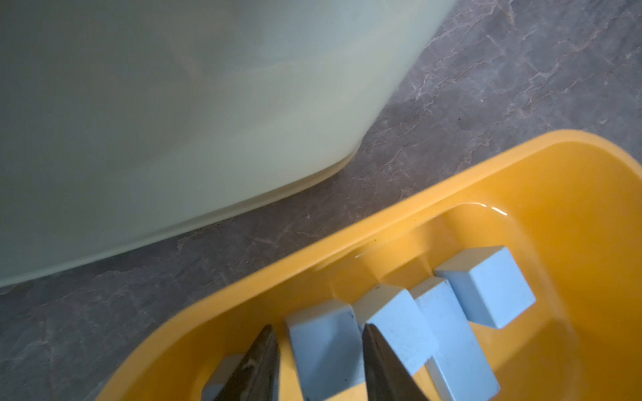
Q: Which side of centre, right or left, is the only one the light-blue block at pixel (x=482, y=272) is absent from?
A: Left.
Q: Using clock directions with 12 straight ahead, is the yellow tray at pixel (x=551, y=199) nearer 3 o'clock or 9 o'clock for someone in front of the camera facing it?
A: 9 o'clock.
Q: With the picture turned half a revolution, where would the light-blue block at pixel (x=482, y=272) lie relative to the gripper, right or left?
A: Left.
